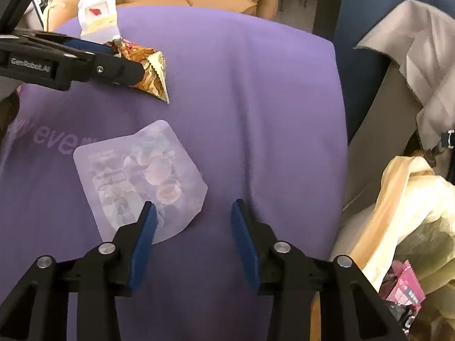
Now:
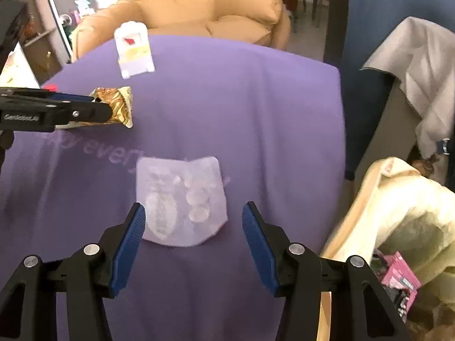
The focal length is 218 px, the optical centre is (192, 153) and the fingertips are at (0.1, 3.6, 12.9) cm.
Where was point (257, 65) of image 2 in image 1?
[241, 35]
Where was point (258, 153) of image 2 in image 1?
[241, 136]
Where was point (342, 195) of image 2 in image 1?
[344, 193]
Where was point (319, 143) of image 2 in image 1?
[315, 126]
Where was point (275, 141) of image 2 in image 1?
[261, 121]
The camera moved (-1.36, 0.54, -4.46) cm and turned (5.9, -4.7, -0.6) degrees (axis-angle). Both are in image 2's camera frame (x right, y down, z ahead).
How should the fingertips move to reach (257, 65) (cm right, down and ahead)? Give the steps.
Match in image 1: (241, 35)
Lens distortion: too large to triangulate
Estimated depth ≈ 30.6 cm
Right of the camera ≈ 9.9 cm
Down from the camera ≈ -13.5 cm
From the fingertips = (right, down, depth) - fingertips = (9.9, -13.5, 30.6) - (0.1, 3.6, 12.9) = (9.8, -17.1, 17.7) cm
Between the fingers? no
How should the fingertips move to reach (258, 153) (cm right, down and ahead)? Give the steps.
Match in image 1: (241, 136)
Lens distortion: small
Without the rotation = (241, 136) rotated by (-5.9, 4.7, 0.6) degrees = (260, 159)
Disparity in y = 159 - 153 = 6 px, too small to triangulate
Estimated depth ≈ 19.8 cm
Right of the camera = (x - centre x) · depth / focal length = (258 - 192) · 19.8 / 218 = 6.0 cm
Down from the camera = (y - centre y) · depth / focal length = (153 - 153) · 19.8 / 218 = 0.0 cm
From the fingertips = (right, down, depth) - fingertips = (6.0, 0.0, 19.8) - (0.1, 3.6, 12.9) = (5.9, -3.6, 6.9) cm
Between the fingers? no
